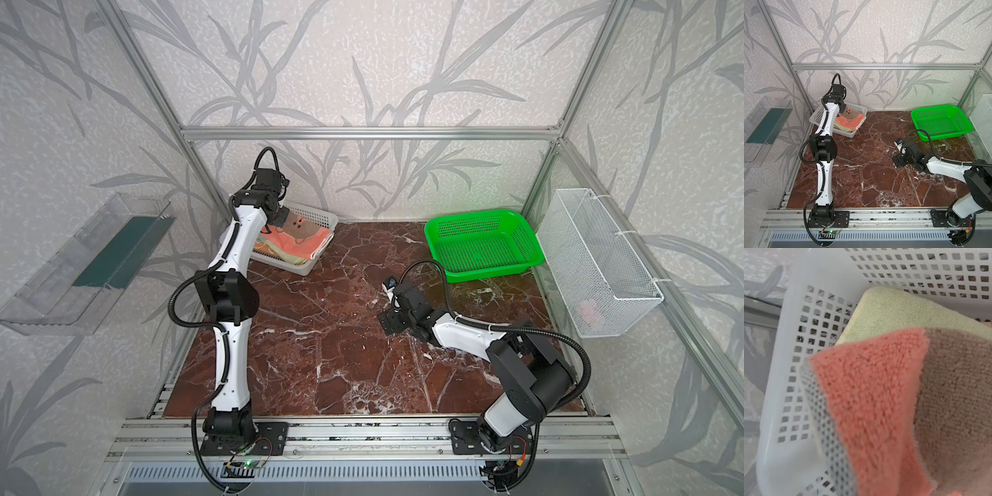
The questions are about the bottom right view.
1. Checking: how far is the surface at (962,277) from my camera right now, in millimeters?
About 209 millimeters from the camera.
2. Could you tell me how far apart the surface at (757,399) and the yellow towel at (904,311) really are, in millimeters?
Close to 265 millimeters.
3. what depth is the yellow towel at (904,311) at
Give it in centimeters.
It's 24.4 centimeters away.
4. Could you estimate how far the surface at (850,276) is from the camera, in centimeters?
I'd estimate 26.2 centimeters.
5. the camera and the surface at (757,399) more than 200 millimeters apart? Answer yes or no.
Yes
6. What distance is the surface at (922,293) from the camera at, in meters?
The depth is 0.252 meters.
